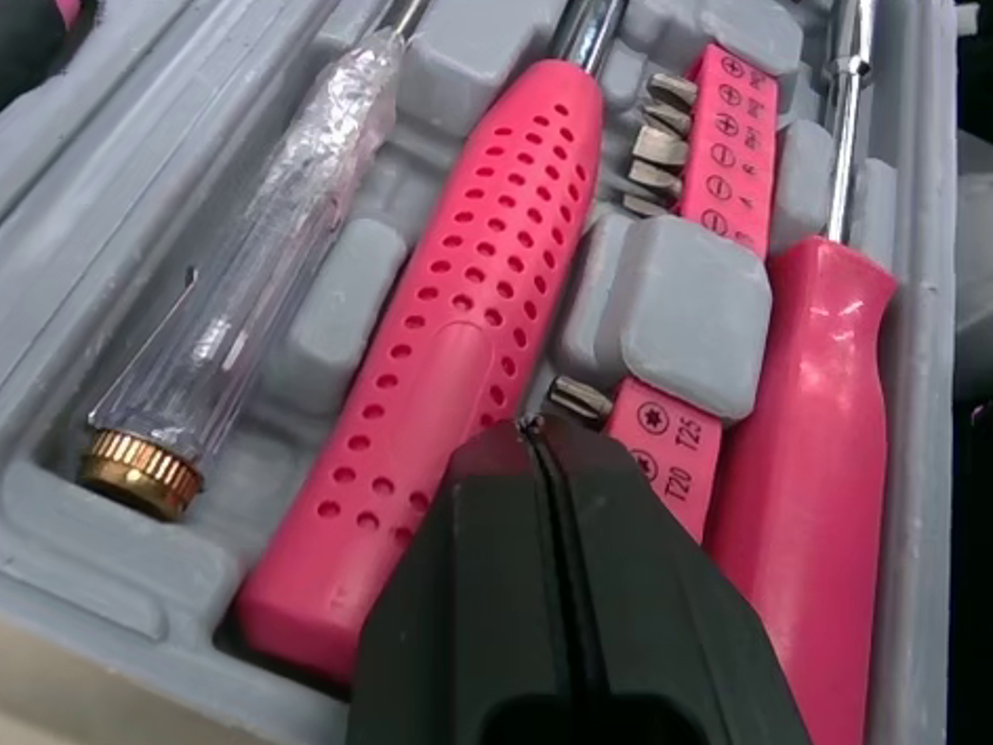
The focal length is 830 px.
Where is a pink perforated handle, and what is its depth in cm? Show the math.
Location: (468, 335)
Edge pixels: (373, 335), (516, 407)
Size in the image = √((516 − 373)² + (407 − 335)²) = 160 px
True size ≈ 2.0 cm
Distance = focal length × true size ÷ size in the image = 830 × 2.0 ÷ 160 = 10.4 cm
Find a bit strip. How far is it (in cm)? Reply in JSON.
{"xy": [705, 167], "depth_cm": 13.6}
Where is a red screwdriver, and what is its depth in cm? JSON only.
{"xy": [813, 499], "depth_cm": 10.7}
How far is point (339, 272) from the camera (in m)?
0.114
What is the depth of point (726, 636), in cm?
6.3
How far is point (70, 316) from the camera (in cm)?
9.5
